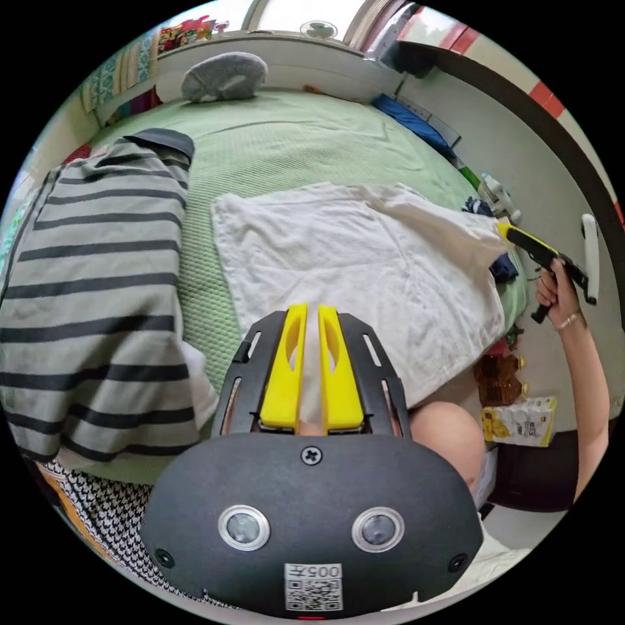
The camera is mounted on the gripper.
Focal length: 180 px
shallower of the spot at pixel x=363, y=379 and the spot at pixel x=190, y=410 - The spot at pixel x=363, y=379
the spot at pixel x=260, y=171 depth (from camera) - 297 mm
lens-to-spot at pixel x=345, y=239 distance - 293 mm
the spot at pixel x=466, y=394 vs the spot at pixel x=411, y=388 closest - The spot at pixel x=411, y=388
